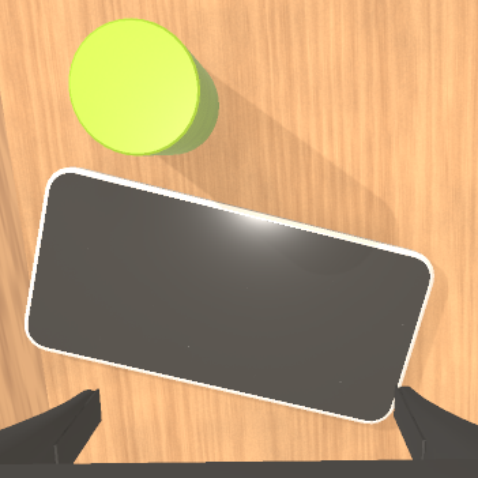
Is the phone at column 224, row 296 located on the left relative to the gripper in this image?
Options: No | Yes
Yes
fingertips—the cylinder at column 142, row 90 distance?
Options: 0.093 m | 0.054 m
0.093 m
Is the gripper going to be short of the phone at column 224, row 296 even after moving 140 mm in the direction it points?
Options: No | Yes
No
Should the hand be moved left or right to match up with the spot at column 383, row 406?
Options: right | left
right
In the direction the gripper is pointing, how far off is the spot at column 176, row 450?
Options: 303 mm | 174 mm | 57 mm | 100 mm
100 mm
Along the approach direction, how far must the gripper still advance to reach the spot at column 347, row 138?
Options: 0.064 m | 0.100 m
0.100 m
